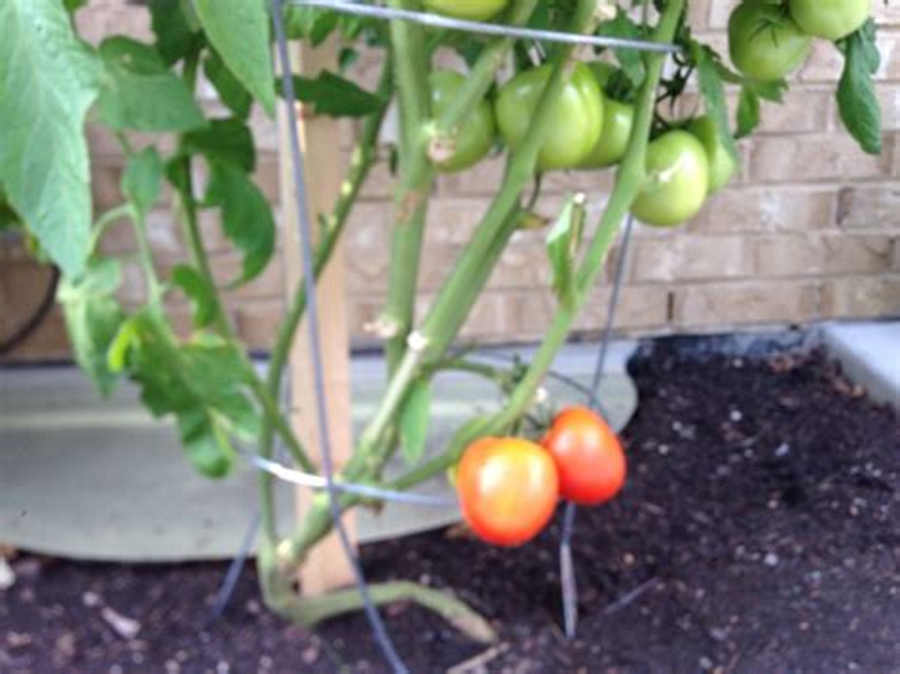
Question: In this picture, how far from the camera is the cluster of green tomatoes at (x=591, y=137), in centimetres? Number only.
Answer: 99.7

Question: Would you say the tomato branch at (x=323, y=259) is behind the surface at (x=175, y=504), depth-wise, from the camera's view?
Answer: Nope.

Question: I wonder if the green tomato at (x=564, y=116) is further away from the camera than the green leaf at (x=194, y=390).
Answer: Nope.

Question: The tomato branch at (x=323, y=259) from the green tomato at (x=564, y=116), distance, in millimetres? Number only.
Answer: 297

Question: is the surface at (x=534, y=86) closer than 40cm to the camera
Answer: Nope.

